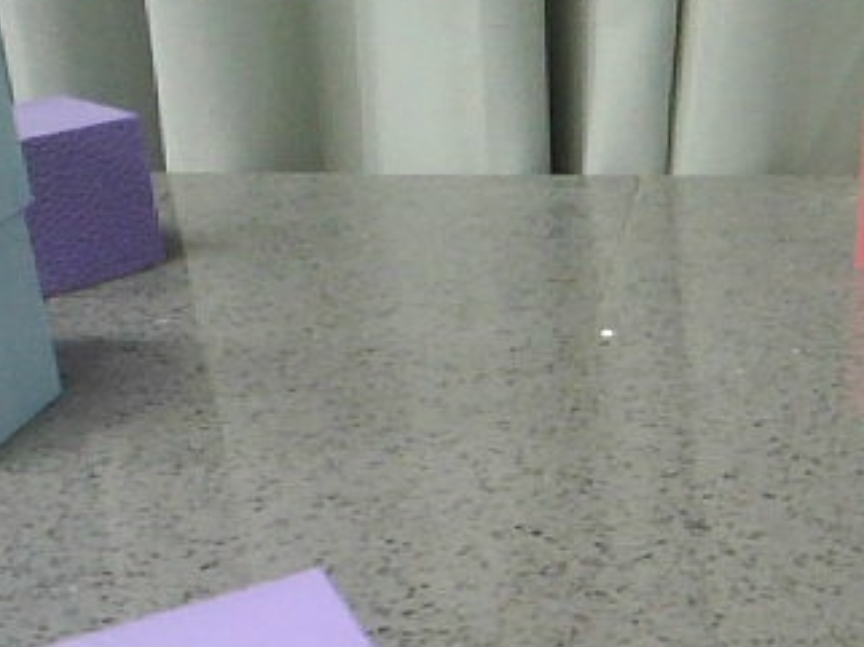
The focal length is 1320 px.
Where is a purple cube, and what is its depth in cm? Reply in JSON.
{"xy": [89, 216], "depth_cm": 50.4}
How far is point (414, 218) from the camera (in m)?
0.577
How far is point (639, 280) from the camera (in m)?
0.494
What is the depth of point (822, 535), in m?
0.322
